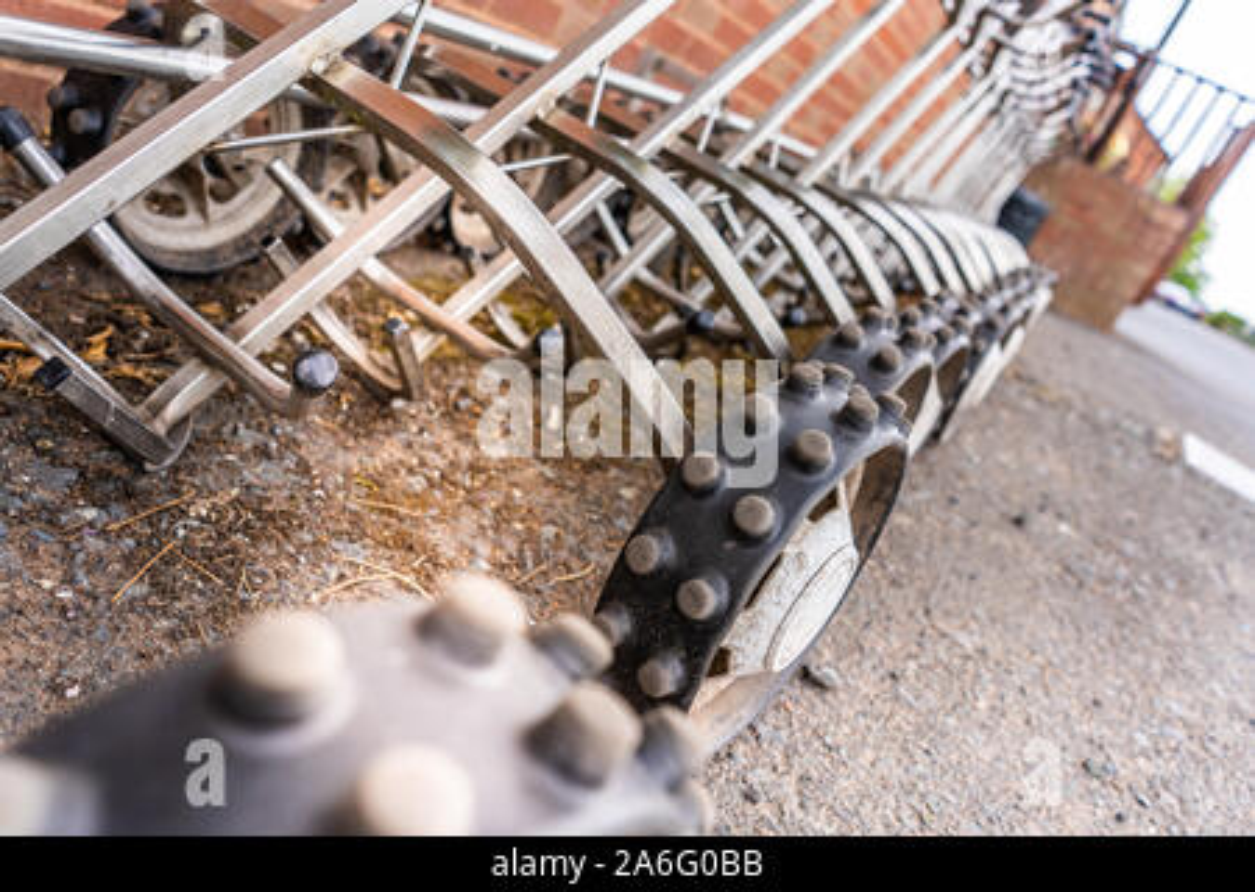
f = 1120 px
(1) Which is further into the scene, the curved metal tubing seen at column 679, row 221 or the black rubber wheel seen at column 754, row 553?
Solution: curved metal tubing
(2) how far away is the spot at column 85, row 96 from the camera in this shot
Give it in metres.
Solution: 1.116
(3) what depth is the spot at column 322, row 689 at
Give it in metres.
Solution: 0.421
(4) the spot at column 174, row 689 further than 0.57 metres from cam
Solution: No.
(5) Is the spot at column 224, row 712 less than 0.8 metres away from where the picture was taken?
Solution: Yes.
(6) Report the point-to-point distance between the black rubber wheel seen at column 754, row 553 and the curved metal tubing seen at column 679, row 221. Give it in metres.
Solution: 0.400
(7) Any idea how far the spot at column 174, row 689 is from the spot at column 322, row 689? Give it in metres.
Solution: 0.059
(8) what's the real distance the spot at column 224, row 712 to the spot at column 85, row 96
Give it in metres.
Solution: 0.914
